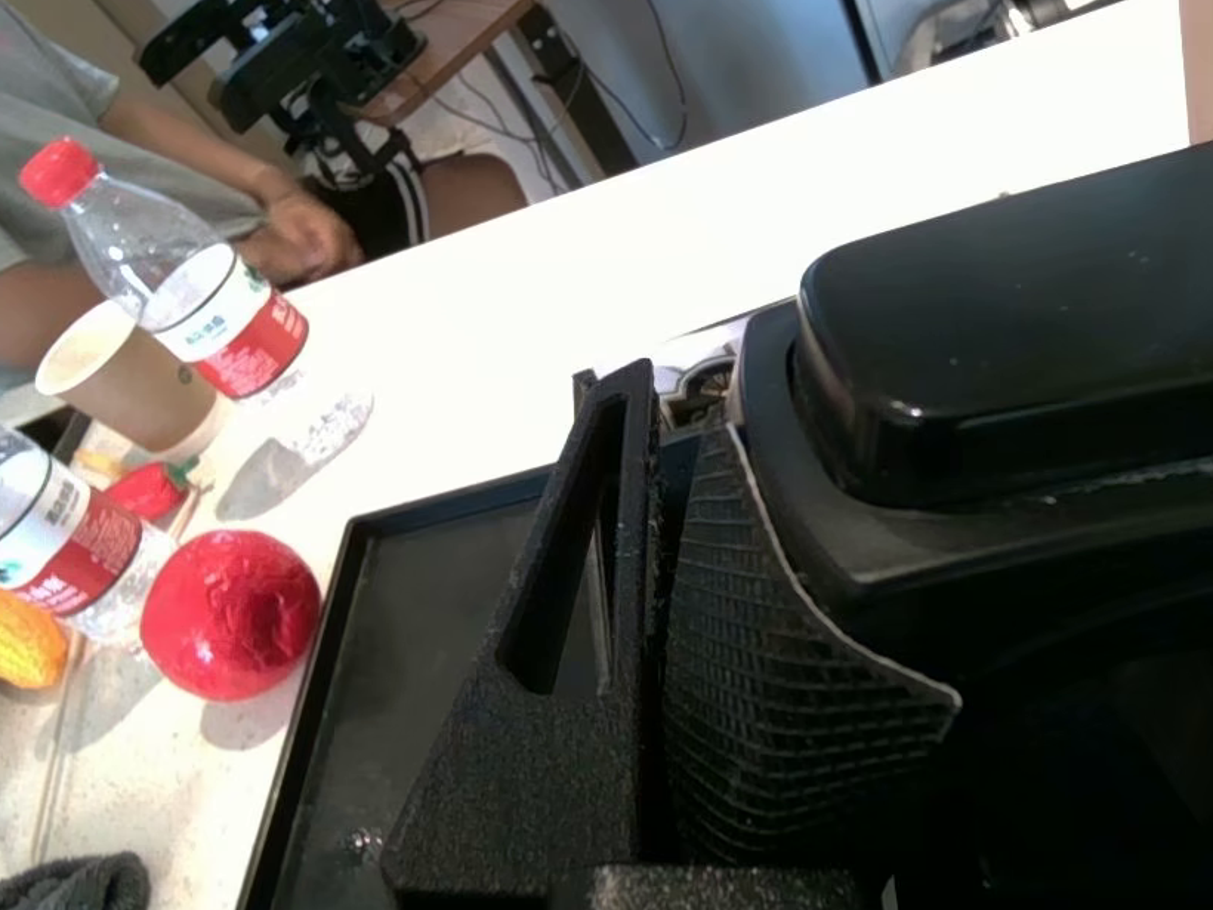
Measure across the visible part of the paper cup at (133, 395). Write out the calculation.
True size: about 11.4 cm
Opposite edges: (63, 335), (199, 451)
Size in the image = sqrt((199 - 63)^2 + (451 - 335)^2) = 179 px
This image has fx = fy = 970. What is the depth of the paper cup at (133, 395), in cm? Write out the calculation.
Distance = focal length * true size / size in the image = 970 * 11.4 / 179 = 61.8 cm
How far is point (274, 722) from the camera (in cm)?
46.1
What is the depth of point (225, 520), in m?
0.586
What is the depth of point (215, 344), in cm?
50.9
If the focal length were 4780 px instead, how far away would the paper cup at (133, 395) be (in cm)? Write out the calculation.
Distance = focal length * true size / size in the image = 4780 * 11.4 / 179 = 304.4 cm
